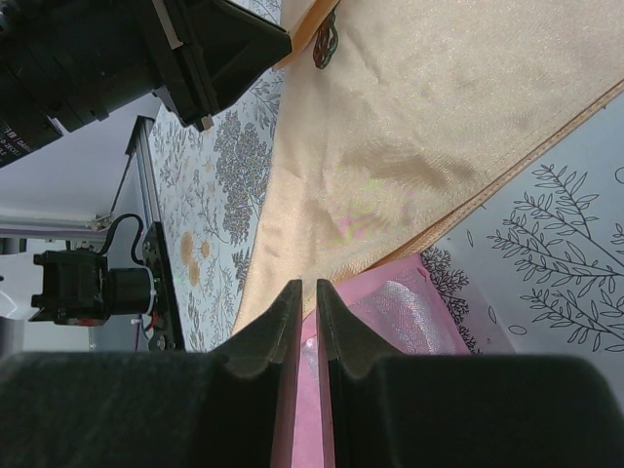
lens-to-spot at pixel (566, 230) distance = 15.3 centimeters
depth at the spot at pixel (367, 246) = 23.6 centimeters
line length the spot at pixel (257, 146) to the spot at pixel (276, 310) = 26.3 centimeters
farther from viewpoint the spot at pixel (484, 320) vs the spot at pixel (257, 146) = the spot at pixel (257, 146)
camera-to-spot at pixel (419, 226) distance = 20.6 centimeters
